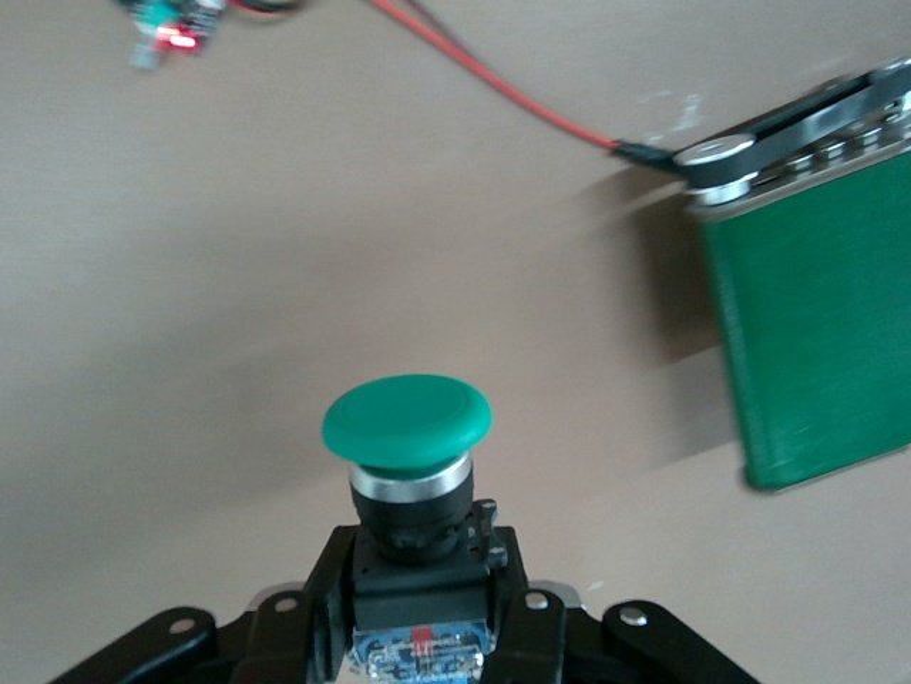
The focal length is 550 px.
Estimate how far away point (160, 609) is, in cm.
36.2
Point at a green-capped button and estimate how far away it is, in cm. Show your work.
Location: (403, 421)
Opposite edges: (323, 423), (491, 423)
Apparent size = 491 - 323 = 168 px
True size: about 3.6 cm
Distance from the camera = focal length * true size / apparent size = 550 * 3.6 / 168 = 11.8 cm
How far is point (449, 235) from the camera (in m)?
0.28
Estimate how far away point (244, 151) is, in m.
0.26
